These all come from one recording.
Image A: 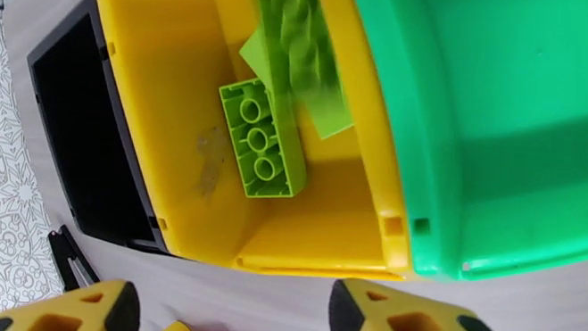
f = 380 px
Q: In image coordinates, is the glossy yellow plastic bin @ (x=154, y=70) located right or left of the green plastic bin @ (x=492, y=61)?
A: left
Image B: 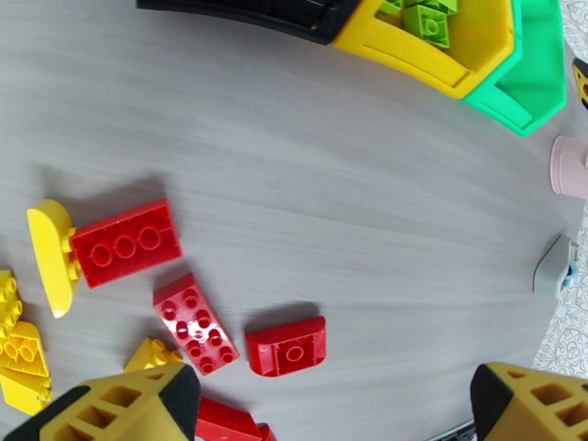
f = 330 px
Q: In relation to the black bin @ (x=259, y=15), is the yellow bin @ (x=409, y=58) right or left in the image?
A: right
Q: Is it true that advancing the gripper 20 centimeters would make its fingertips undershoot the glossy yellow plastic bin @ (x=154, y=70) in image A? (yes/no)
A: No
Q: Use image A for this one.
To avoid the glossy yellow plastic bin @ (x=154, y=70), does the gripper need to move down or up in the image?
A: down
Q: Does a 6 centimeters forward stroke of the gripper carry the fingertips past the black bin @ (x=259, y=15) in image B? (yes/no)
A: No
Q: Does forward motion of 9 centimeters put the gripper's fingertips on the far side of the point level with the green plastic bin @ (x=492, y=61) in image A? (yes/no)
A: Yes
